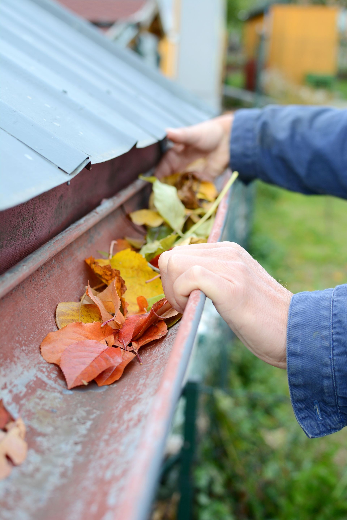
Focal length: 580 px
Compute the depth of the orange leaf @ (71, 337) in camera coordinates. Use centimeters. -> Roughly 46.3 cm.
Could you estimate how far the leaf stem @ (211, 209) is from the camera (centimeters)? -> Roughly 66.0 cm.
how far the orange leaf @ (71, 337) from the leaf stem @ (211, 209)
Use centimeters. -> Roughly 26.2 cm.
